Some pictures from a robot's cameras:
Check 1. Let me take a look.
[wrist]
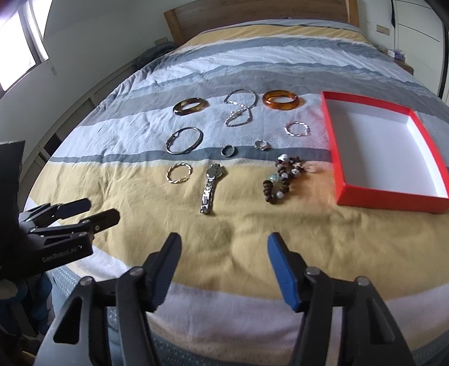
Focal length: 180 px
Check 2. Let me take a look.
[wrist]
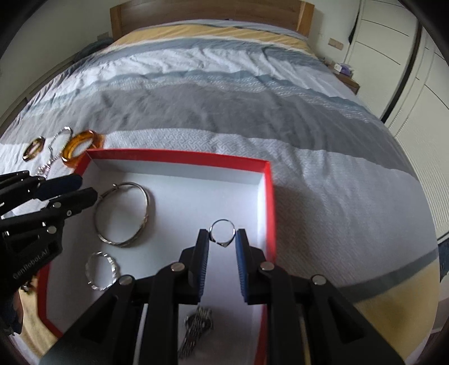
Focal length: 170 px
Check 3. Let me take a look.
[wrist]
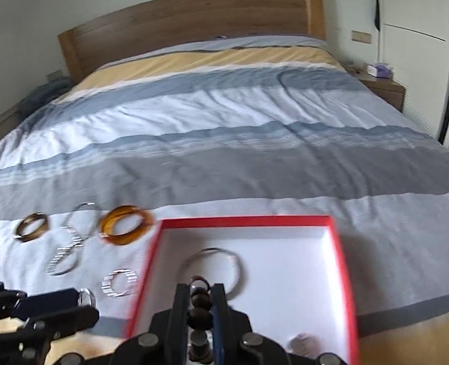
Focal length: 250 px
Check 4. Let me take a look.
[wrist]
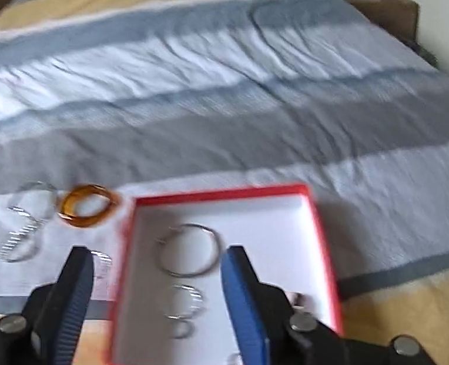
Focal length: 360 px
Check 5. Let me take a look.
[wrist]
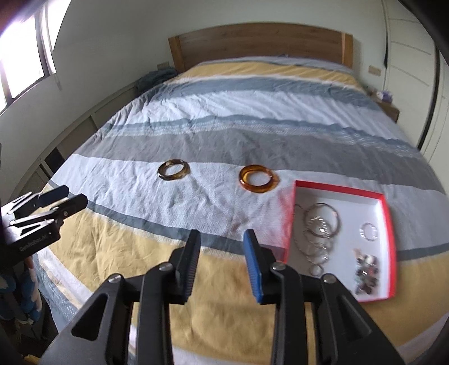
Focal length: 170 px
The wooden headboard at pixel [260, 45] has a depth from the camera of 1173 mm.
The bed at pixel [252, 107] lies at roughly 620 mm from the camera.
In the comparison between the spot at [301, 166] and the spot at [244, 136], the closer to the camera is the spot at [301, 166].
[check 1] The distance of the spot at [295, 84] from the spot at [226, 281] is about 431 mm.
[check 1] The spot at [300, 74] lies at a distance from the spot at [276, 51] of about 310 mm.
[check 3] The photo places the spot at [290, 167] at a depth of 422 mm.
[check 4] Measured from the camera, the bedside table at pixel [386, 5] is 1497 mm away.
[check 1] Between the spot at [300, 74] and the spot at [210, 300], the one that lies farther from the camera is the spot at [300, 74].
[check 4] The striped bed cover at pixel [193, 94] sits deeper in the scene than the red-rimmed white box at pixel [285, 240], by 265 mm.
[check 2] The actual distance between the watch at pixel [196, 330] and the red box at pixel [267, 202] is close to 122 mm.
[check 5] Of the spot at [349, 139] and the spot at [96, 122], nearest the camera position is the spot at [349, 139].
